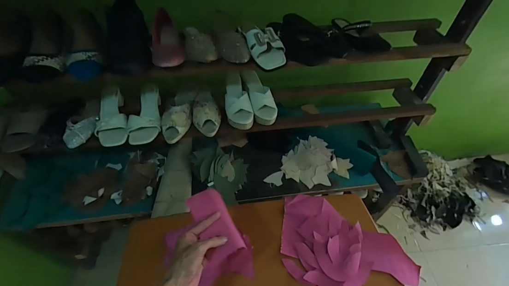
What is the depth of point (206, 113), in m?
0.832
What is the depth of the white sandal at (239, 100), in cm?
86.2
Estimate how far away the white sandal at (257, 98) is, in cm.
87.8
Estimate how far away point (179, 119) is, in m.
0.823
